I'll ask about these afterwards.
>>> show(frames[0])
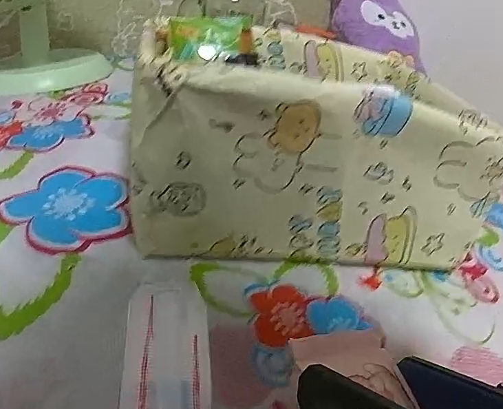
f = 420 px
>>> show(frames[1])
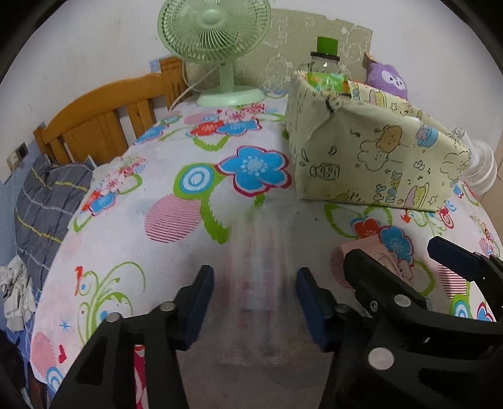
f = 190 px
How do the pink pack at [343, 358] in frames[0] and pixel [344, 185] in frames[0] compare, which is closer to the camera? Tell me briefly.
The pink pack at [343, 358] in frames[0], I think.
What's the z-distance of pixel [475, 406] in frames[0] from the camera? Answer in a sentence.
The depth is 0.111 m.
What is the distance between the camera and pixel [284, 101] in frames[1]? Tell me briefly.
0.404 m, roughly.
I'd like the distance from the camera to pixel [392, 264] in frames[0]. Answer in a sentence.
It's 0.234 m away.
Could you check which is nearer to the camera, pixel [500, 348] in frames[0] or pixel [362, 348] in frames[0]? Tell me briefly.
Closer: pixel [362, 348] in frames[0]
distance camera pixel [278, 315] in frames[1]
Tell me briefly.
Roughly 0.109 m.
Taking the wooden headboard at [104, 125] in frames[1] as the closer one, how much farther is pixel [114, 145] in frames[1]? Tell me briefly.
About 0.078 m further away.
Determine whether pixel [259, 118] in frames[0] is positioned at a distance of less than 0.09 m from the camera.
Nope.
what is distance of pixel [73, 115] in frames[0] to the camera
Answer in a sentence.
Its depth is about 0.360 m.
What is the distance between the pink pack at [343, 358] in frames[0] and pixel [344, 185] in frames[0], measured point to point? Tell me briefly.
Just about 0.082 m.
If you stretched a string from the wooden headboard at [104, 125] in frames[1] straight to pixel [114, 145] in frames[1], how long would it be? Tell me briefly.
Close to 0.101 m.
